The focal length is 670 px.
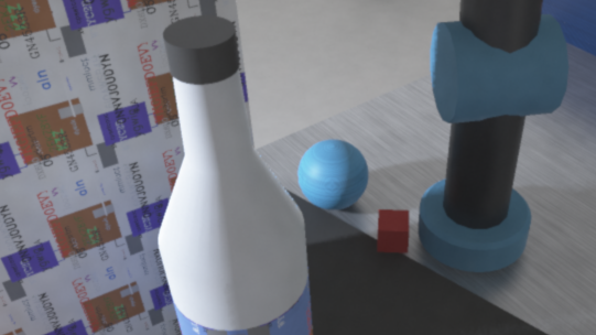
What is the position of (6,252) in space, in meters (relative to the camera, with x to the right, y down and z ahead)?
(-0.173, 0.051, 0.422)

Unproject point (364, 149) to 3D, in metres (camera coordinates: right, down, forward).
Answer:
(0.071, -0.019, 0.718)

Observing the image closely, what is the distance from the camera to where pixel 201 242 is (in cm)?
32.7

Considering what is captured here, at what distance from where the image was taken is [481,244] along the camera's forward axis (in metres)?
0.548

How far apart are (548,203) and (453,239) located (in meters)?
0.139

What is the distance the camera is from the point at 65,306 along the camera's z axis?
46.6 centimetres

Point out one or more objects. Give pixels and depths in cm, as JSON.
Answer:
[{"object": "ball", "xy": [333, 174], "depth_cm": 60.0}, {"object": "box", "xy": [49, 128], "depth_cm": 39.1}, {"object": "bottle", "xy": [236, 258], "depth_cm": 32.8}, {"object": "cube", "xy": [393, 230], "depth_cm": 57.7}]

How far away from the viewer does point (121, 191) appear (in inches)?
17.19

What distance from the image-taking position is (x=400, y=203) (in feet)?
2.121

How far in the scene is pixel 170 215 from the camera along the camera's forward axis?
34.1 centimetres

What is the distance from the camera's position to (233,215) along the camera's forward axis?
0.322 m

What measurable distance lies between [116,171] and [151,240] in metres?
0.065

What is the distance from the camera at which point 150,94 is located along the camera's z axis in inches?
16.10
